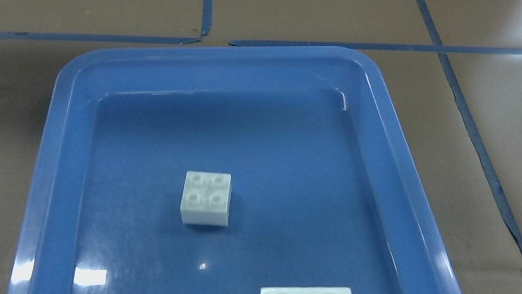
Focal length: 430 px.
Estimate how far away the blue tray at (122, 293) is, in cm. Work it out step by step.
Actual size: about 26.3 cm
Edges: (22, 230), (430, 211)
Size in pixels = sqrt((430 - 22)^2 + (230 - 211)^2) = 408 px
Distance = focal length * actual size / size in pixels = 430 * 26.3 / 408 = 27.7 cm
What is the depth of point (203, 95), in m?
0.377
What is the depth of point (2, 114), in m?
0.352
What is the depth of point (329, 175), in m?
0.338
